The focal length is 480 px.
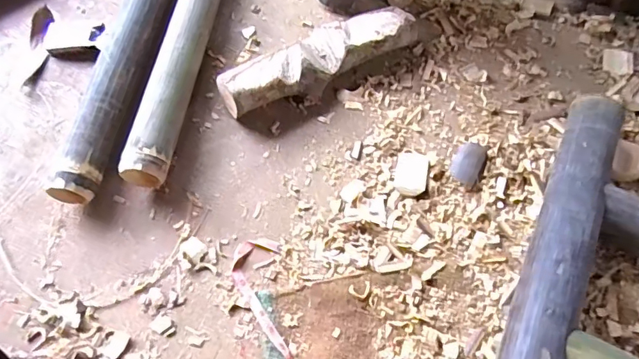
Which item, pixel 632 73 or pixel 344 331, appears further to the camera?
pixel 632 73

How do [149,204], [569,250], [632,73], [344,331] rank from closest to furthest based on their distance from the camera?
[569,250] < [344,331] < [149,204] < [632,73]

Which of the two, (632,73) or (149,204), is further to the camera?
(632,73)

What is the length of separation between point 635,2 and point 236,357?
854 mm

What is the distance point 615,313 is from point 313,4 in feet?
2.20

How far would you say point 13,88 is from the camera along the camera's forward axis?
783 millimetres

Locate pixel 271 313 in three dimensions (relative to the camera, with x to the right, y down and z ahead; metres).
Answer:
(-0.061, 0.170, 0.622)

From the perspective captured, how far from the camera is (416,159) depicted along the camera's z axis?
72.0 cm

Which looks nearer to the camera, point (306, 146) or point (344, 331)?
point (344, 331)

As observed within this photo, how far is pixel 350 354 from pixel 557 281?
255 mm

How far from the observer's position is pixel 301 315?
0.62 meters

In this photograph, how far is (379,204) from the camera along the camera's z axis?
69.2cm

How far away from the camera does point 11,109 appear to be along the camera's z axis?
76.6 cm

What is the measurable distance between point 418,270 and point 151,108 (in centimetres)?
43.6

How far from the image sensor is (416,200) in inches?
27.32

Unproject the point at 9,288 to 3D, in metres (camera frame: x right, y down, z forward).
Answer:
(-0.409, 0.143, 0.641)

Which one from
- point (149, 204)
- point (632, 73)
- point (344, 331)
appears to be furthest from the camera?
point (632, 73)

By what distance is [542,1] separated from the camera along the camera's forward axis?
0.85m

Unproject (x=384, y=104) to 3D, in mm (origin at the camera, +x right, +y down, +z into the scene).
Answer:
(104, -120, 763)

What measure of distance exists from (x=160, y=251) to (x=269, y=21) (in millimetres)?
445

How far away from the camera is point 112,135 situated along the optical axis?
694mm

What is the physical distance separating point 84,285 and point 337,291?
1.095 ft

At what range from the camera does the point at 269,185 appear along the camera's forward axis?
2.318ft
